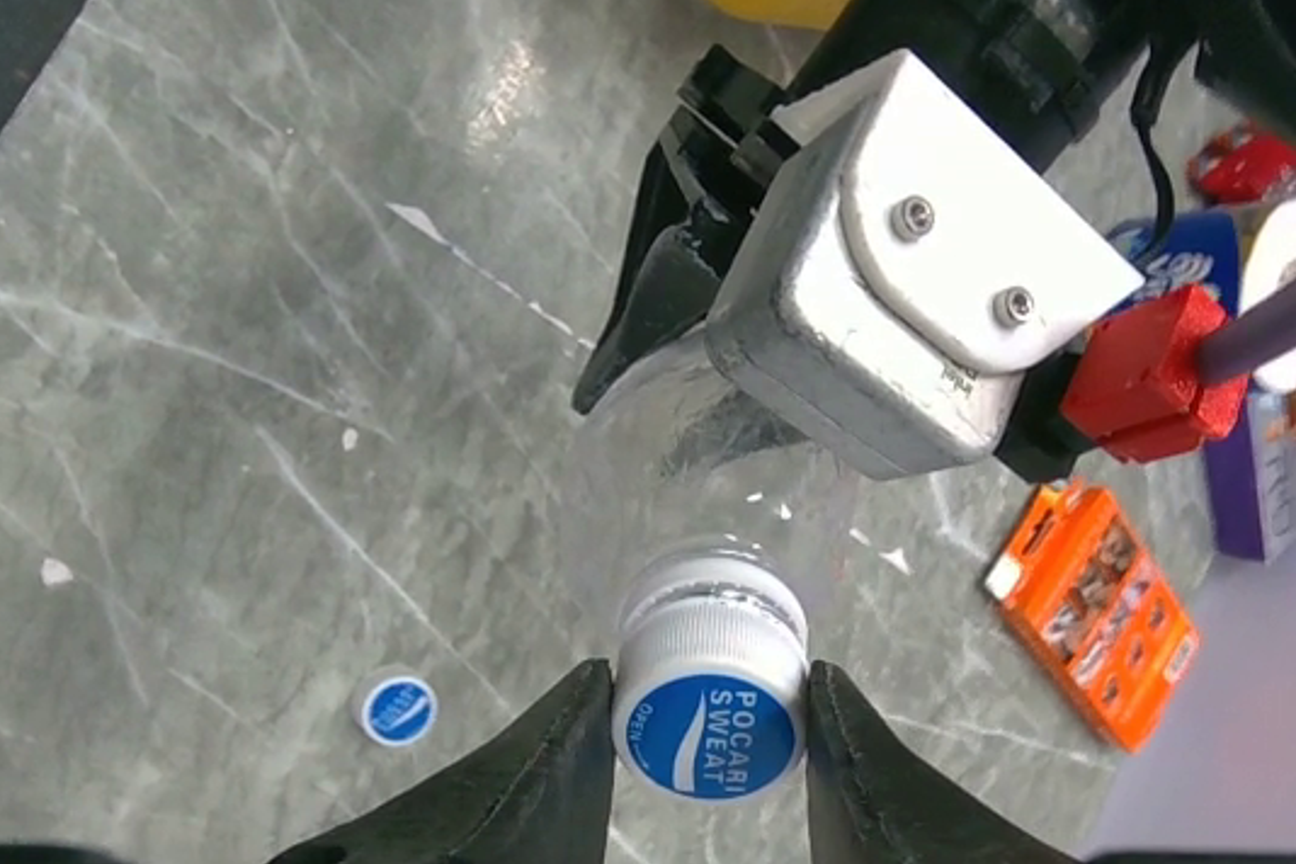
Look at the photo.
The width of the bottle cap at x=391, y=705 is 0.03 m.
The estimated depth of the bottle cap at x=391, y=705 from the camera is 0.38 m.
The camera is separated from the orange box at x=1081, y=590 by 0.59 m.
